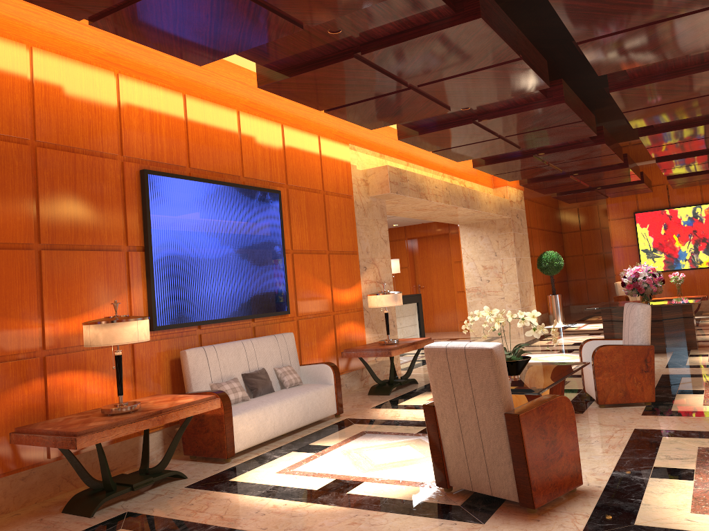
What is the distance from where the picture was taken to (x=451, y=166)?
488 inches

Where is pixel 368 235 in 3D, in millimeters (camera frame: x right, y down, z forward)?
(201, -83, 9122)

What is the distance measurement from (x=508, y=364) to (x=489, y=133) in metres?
4.05

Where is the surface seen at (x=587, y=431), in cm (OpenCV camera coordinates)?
(194, 159, 512)

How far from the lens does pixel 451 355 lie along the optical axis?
3694 mm

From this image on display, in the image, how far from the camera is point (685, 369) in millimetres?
7676

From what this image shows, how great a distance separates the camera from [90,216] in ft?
16.6

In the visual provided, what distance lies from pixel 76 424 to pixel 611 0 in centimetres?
479

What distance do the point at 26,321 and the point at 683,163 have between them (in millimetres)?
11905

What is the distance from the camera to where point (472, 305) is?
14.8 metres

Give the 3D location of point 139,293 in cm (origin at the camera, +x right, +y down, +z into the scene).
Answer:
(-189, 46, 538)

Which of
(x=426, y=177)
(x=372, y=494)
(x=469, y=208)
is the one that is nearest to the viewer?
(x=372, y=494)

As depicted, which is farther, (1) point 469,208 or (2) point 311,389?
(1) point 469,208

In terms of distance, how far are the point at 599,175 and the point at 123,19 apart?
1091 centimetres

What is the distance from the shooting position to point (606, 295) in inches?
776

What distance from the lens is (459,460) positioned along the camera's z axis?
377 cm

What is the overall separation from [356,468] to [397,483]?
53cm

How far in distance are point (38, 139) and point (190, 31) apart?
149 cm

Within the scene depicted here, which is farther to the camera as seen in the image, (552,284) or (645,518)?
(552,284)

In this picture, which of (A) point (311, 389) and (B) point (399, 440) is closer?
(B) point (399, 440)

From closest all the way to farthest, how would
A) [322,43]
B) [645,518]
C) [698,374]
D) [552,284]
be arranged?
[645,518], [322,43], [698,374], [552,284]

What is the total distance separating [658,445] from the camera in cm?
453

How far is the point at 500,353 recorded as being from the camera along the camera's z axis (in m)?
3.50
